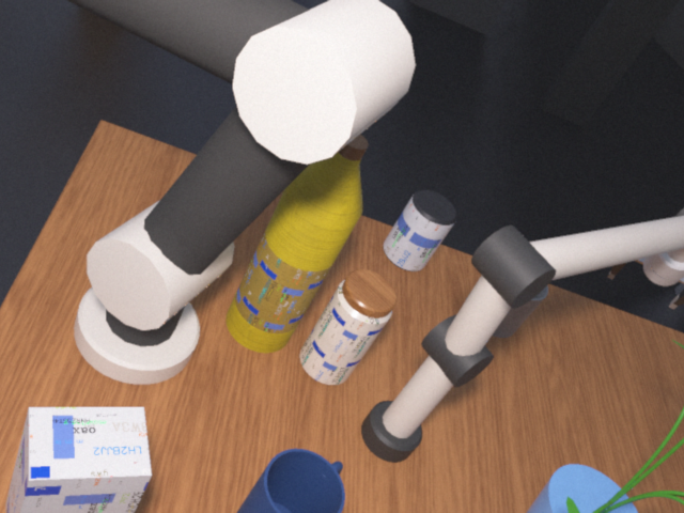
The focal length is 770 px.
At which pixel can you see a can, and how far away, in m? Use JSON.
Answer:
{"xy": [419, 230], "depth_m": 1.139}

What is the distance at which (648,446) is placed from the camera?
113.8cm

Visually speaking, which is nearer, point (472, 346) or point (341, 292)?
point (472, 346)

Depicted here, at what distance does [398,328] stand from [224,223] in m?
0.449

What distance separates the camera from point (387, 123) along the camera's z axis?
8.971 ft

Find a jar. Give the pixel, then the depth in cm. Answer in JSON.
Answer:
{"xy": [347, 326], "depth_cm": 89.6}

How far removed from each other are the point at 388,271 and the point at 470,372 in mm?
377

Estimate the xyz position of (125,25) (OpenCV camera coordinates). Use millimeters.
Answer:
(-176, -189, 625)

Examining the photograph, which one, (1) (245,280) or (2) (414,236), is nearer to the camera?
(1) (245,280)

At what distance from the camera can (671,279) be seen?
44.01 inches

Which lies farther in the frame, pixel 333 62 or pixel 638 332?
pixel 638 332

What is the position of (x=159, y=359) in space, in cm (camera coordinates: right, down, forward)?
(-20.2, 11.5, 85.3)

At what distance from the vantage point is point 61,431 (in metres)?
0.609

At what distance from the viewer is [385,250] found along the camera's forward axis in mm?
1197

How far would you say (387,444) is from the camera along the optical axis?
0.905 m

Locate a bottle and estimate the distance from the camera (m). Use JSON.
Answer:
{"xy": [297, 250], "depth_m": 0.849}

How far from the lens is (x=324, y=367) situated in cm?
94.5

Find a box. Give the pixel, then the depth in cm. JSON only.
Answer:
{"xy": [80, 461], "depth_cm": 59.9}

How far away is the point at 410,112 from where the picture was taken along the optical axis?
2857mm

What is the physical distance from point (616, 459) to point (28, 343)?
2.599ft

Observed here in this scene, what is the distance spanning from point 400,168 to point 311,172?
5.809ft
